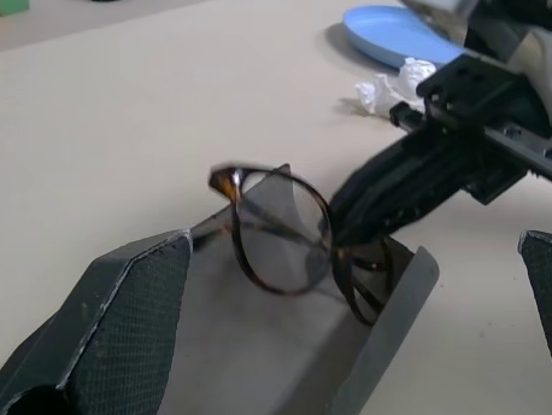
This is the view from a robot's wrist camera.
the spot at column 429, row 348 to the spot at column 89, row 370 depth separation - 0.169 m
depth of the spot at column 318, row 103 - 0.434 m
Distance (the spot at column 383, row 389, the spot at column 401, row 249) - 0.071 m
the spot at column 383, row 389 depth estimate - 0.212 m
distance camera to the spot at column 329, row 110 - 0.426 m
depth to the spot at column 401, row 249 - 0.244 m
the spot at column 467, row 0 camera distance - 0.159 m
